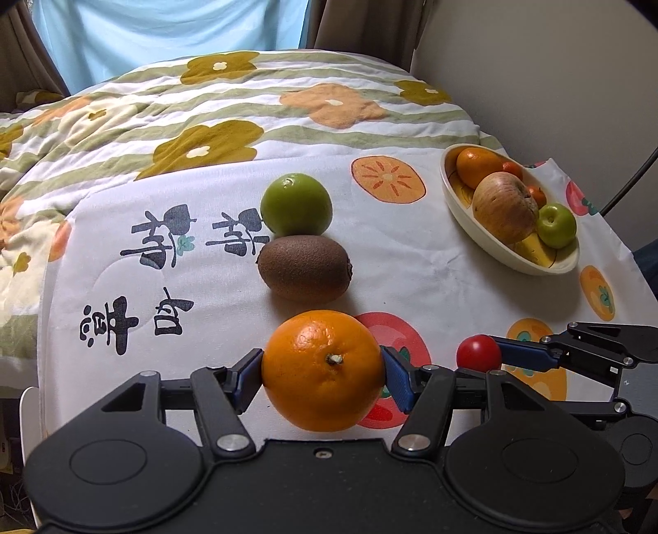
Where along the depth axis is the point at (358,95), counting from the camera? The point at (358,95) appears at a camera distance of 31.7 in.
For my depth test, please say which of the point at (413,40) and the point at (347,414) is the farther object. Depth comparison of the point at (413,40) and the point at (347,414): the farther is the point at (413,40).
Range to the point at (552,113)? The distance from the camera to the point at (552,113) comes out to 26.1 in.
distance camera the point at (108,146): The point at (108,146) is at a depth of 22.8 in.
